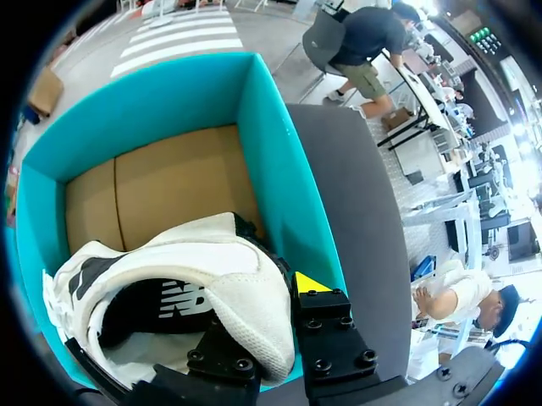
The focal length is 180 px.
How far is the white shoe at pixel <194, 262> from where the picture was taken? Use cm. 7.0 centimetres or so.
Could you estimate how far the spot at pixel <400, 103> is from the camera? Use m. The camera is 1.778 metres from the spot at pixel <400, 103>.
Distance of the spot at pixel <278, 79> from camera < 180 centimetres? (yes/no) yes
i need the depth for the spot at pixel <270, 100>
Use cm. Maybe 13.4 centimetres.
